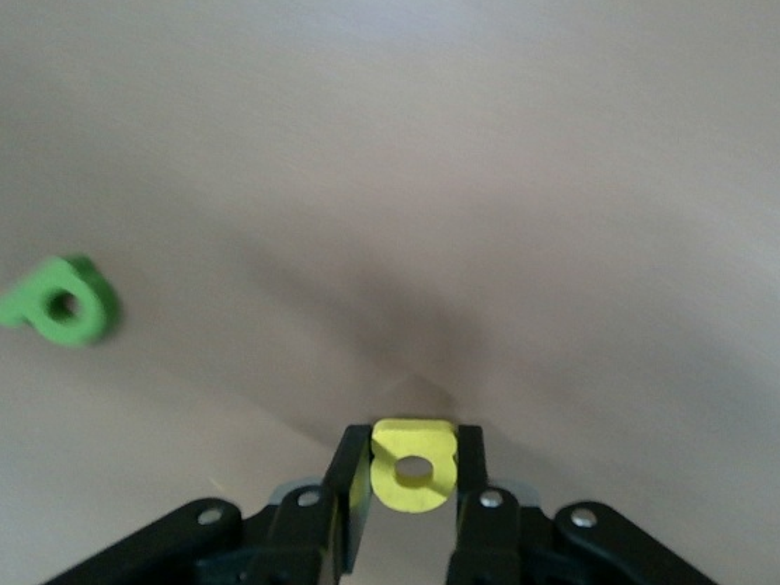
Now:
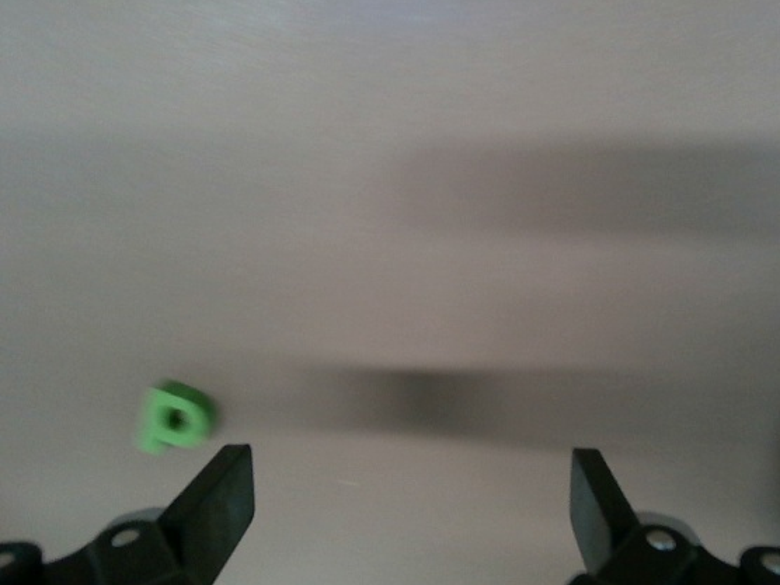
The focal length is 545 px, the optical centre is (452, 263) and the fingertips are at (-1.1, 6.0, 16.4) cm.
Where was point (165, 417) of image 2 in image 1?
[49, 298]
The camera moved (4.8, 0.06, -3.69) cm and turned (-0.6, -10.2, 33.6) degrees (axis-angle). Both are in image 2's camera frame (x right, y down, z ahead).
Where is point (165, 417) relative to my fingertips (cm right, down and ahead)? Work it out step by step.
In image 1: (49, 298)
Lens distortion: small
Without the rotation = (49, 298) rotated by (0.6, 10.2, -33.6) degrees = (253, 460)
Disparity in x = 253 - 165 = 88 px
Pixels from centre = 253 - 452 = -199 px
Depth = (focal length * move right - pixels from centre * move ahead) / disparity = (545 * 4.8 - (-199) * (-3.69)) / 88 = (2616 - 734.31) / 88 = 1881.69 / 88 = 21.4 cm
Right of the camera = (x - centre x) * depth / focal length = (165 - 452) * 21.4 / 545 = -11.3 cm
Down from the camera = (y - centre y) * depth / focal length = (417 - 263) * 21.4 / 545 = 6.0 cm
From the fingertips = (right, down, depth) - fingertips = (-11.3, 6.0, 21.4) - (-1.1, 6.0, 16.4) = (-10.2, 0.0, 5.0) cm
Is that point where the fingertips would close? no
